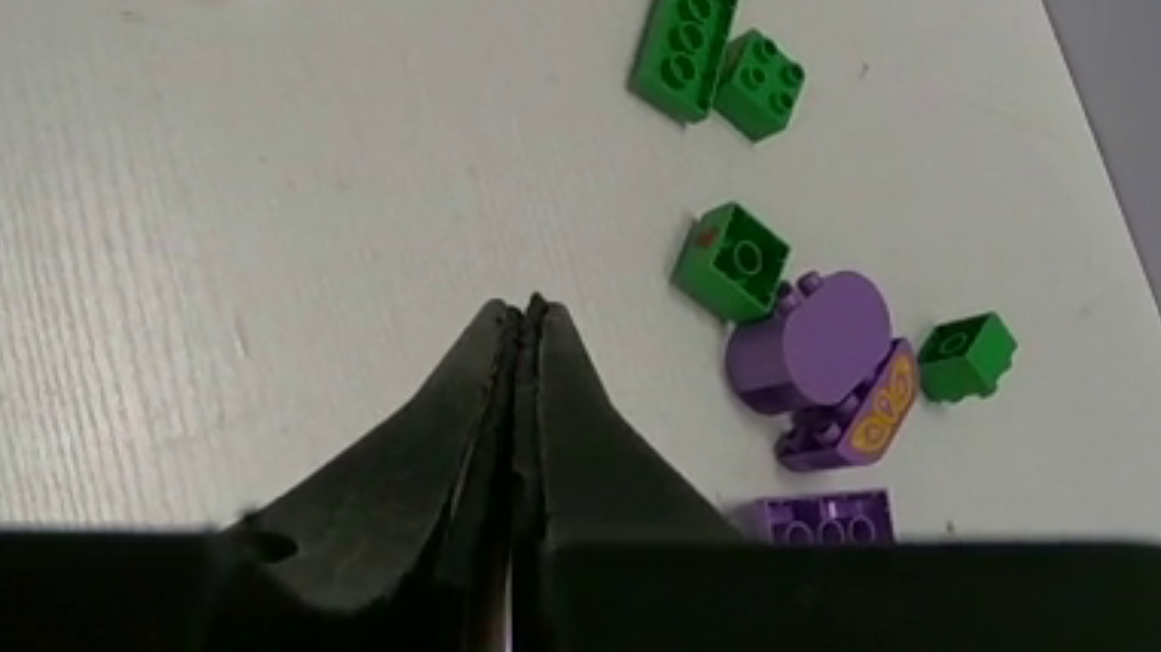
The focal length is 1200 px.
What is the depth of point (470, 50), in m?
0.430
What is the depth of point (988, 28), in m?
0.619
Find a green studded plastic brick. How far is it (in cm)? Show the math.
Pixel: (732, 263)
Edges: (692, 234), (775, 296)
Span in the image = sqrt((775 - 692)^2 + (296 - 234)^2) = 104 px
True span: about 3.9 cm
Depth = focal length * true span / span in the image = 1200 * 3.9 / 104 = 45.0 cm
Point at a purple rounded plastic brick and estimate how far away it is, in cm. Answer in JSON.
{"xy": [793, 361], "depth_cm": 43.3}
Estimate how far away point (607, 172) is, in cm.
45.0
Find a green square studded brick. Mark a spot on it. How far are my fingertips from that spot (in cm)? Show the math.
Where the fingertips would meet: at (523, 330), depth: about 14.9 cm
Green square studded brick: at (760, 86), depth: about 47.8 cm
Forward = object depth - fingertip depth = 47.8 - 14.9 = 32.9 cm
Right of the fingertips: about 8.1 cm
Down from the fingertips: about -6.1 cm
Distance = sqrt(forward^2 + right^2 + down^2) = sqrt(32.9^2 + 8.1^2 + (-6.1)^2) = 34.4 cm
